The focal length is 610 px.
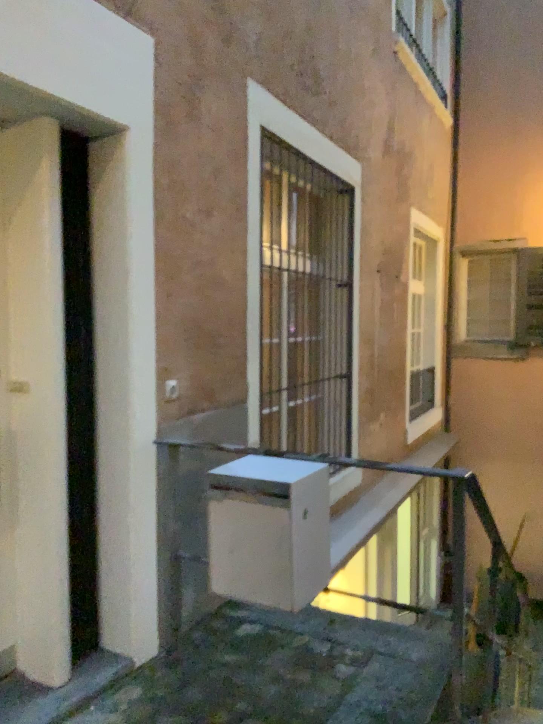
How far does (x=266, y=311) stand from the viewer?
3.30 m

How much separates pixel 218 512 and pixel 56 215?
1155 mm

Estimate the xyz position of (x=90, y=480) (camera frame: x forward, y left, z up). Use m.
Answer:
(2.37, 0.70, -0.49)

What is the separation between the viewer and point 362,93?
467cm

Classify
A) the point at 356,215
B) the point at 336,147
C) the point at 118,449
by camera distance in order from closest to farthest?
the point at 118,449 → the point at 336,147 → the point at 356,215

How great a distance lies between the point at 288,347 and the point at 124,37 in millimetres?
1881

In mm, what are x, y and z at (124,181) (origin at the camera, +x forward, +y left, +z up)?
(2287, 549, 652)

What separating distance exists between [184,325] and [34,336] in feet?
2.18

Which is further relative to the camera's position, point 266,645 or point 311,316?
point 311,316

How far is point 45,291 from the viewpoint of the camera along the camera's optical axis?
2.11 meters

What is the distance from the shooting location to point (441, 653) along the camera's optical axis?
244 centimetres

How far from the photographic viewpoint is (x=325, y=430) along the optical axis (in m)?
4.14

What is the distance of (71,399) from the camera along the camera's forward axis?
218cm

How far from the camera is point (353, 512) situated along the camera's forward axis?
14.3 ft

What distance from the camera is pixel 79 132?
2.25 metres

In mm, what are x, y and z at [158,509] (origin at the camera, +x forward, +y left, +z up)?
(2465, 454, -629)

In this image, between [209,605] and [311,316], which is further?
[311,316]

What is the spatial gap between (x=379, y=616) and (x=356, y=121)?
344 cm

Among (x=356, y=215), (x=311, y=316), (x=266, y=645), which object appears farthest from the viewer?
(x=356, y=215)

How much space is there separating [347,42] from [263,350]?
2.55 meters

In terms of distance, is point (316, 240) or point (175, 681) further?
point (316, 240)

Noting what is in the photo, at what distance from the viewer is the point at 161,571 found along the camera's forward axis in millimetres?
2473

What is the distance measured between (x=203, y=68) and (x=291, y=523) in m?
2.01
